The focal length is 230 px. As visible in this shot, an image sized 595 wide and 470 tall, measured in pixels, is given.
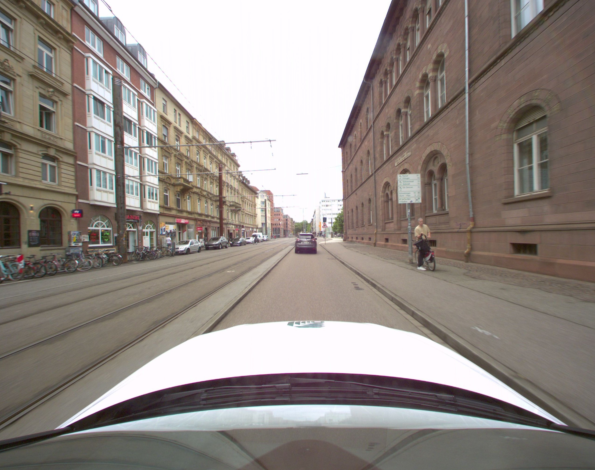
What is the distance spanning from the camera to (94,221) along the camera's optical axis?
19.4 metres

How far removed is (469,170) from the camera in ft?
29.8

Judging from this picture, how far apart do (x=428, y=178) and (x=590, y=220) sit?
8.38 meters

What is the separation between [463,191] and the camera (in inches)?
384

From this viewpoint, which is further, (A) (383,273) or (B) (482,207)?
(B) (482,207)

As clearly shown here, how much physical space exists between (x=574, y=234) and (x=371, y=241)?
17845 mm

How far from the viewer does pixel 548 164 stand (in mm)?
6236

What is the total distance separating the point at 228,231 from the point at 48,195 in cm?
3297

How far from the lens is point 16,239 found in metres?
13.6

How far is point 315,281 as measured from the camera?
22.8 ft

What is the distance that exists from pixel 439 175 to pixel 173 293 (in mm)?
13244

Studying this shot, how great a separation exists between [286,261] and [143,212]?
19.1m

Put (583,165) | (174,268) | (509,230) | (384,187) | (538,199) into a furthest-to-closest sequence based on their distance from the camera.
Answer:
(384,187) → (174,268) → (509,230) → (538,199) → (583,165)

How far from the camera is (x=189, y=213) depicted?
32478 mm

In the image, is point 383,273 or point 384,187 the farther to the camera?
point 384,187

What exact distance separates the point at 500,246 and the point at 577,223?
2.34 meters

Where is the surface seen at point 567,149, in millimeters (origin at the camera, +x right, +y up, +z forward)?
(7104, 2223, 5802)

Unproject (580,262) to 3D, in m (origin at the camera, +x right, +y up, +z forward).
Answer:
(6.94, -0.67, 5.39)

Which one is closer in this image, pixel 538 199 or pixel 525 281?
pixel 525 281

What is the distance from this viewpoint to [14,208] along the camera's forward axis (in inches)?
625

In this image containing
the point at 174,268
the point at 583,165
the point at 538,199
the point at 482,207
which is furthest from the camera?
the point at 174,268

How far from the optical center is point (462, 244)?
32.1ft

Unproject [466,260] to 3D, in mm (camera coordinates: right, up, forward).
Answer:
(6901, -1039, 9055)
